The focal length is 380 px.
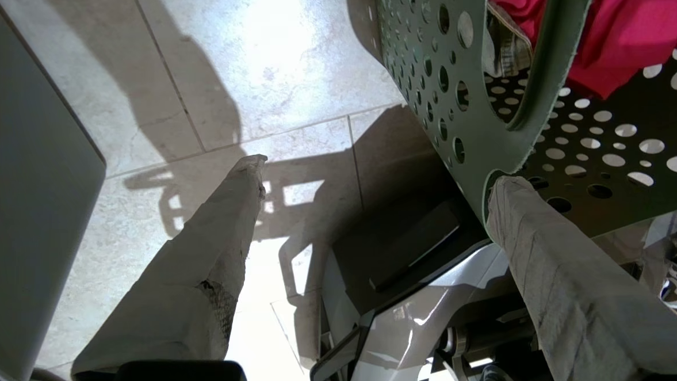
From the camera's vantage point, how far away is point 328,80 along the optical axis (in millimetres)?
546

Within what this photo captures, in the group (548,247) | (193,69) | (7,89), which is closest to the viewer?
(548,247)

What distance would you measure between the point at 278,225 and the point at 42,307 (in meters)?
0.378

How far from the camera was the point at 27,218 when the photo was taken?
32.3 cm

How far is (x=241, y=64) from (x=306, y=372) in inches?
28.87

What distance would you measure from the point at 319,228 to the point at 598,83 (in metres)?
0.466

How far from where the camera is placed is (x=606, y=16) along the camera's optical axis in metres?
0.293

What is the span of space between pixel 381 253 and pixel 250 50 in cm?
32.6

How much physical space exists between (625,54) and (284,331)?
29.43 inches

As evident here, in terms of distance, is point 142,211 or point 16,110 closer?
point 16,110

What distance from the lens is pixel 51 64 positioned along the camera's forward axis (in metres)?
0.479

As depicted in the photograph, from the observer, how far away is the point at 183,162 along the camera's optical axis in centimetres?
57.5

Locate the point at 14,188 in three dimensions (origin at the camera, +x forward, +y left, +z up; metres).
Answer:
(0.317, 0.276, 0.002)

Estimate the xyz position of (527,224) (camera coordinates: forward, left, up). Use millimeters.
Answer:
(99, -51, -9)

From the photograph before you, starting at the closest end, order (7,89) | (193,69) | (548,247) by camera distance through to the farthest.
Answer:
1. (548,247)
2. (7,89)
3. (193,69)

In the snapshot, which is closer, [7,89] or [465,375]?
[7,89]

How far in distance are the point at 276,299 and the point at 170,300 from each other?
0.717 metres

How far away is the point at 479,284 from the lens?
0.401m

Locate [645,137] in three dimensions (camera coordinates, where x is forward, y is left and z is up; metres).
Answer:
(0.346, -0.290, 0.050)

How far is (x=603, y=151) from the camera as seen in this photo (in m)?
0.358

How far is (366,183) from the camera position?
25.37 inches

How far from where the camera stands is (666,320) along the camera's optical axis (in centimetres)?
6.7

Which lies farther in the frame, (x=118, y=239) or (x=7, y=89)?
(x=118, y=239)
